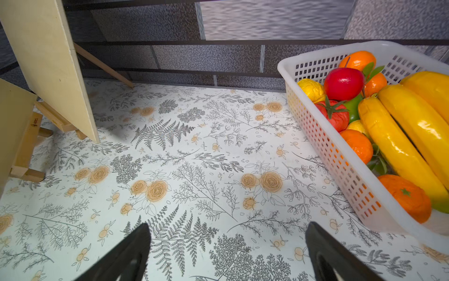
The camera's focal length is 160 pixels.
the basket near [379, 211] horizontal side vs hand	Right
the basket forward separation from the fingertips along the gripper's axis	6.8 cm
